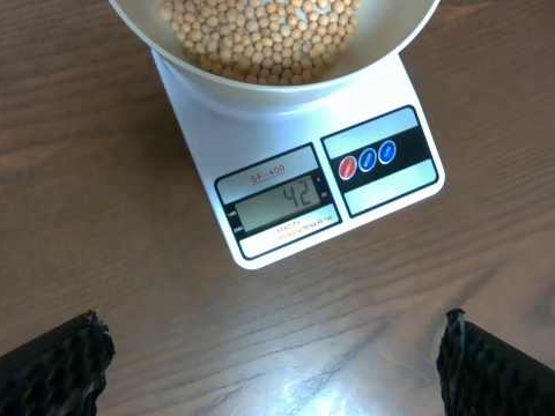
Does the gap between the lens and the point at 137,304 exceed 60 centimeters? Return a boolean.
=> false
Depth reading at the point at 162,365? Use a full sentence.
=> The point at 162,365 lies at roughly 24.6 centimeters from the camera.
Would you say the point at 84,365 is behind the point at 405,227, depth-wise, from the camera's view? Return a boolean.
=> false
How far does the point at 405,227 sit from the point at 473,280? Use a full sentence.
=> The real-world distance between the point at 473,280 and the point at 405,227 is approximately 6.3 centimeters.
distance camera the point at 531,74
Use a full sentence.
=> As far as I can tell, the point at 531,74 is 28.6 centimeters from the camera.
From the camera, how far is the point at 253,273? Use a full sentence.
=> Measured from the camera, the point at 253,273 is 25.6 centimeters away.
Please report the distance between the lens and the point at 473,280. Use a full sentence.
=> The point at 473,280 has a depth from the camera of 26.7 centimeters.
